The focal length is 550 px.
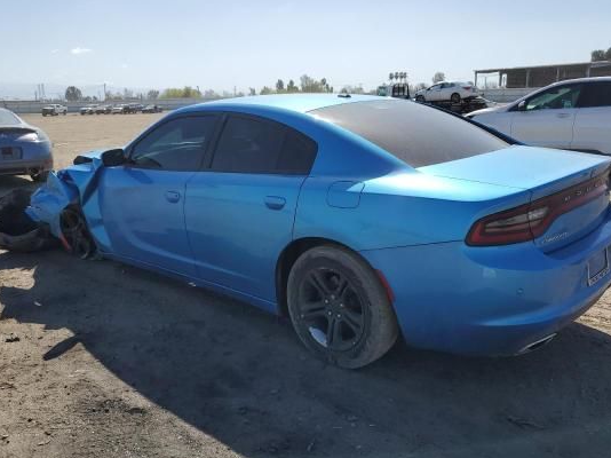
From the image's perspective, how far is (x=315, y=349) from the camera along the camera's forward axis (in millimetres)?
3316

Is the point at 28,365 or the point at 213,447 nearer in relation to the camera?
the point at 213,447

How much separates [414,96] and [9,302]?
3820 centimetres

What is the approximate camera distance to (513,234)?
2539 mm

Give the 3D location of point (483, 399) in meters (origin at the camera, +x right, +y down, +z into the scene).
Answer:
(0.94, 0.90, 2.89)

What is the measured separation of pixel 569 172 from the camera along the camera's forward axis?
2853mm

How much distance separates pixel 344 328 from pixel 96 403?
4.65 ft

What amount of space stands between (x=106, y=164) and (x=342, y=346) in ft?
8.30

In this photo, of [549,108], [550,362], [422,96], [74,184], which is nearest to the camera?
[550,362]

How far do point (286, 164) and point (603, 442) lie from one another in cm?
218

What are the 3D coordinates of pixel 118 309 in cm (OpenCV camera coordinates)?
(-142, 61, 415)

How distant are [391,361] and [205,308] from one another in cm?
153

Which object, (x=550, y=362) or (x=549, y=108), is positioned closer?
(x=550, y=362)

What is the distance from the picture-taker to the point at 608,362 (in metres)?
3.17

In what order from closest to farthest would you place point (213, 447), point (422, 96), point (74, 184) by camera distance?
point (213, 447), point (74, 184), point (422, 96)

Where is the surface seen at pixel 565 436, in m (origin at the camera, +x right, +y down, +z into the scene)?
(1.22, 0.97, 2.56)

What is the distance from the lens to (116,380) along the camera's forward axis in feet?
10.4

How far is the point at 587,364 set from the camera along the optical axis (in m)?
3.16

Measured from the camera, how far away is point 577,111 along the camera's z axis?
29.3 ft

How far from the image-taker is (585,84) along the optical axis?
29.3ft

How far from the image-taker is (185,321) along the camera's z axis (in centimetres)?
392

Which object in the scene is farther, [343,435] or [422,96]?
[422,96]

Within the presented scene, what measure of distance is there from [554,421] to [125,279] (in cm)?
354
